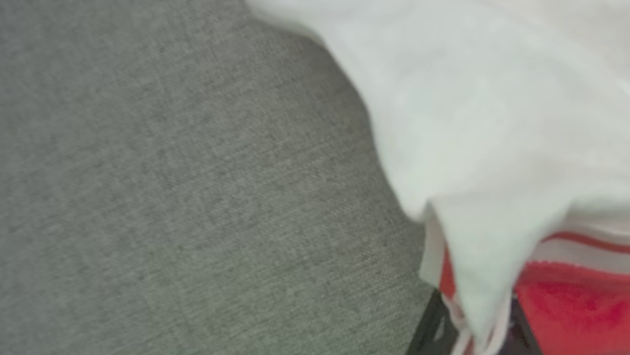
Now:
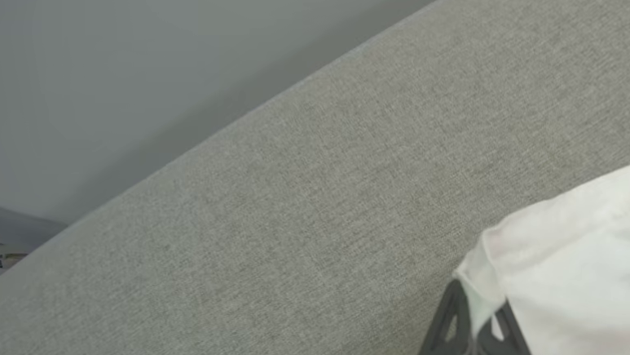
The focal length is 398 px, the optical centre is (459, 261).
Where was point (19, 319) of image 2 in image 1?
out of view
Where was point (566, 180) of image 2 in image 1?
out of view
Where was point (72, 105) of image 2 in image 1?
out of view
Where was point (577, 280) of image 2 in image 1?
out of view
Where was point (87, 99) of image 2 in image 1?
out of view
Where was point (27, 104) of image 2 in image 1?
out of view
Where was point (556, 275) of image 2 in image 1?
out of view
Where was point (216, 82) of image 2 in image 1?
out of view
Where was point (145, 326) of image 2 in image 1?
out of view
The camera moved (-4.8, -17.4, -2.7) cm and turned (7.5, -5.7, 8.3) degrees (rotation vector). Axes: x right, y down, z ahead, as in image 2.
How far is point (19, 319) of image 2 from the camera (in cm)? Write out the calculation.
In image 1: out of view, so can't triangulate
Estimated depth ~ 19.4 cm
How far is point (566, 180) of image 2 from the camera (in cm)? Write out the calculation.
In image 1: out of view, so can't triangulate
Estimated depth ~ 18.4 cm
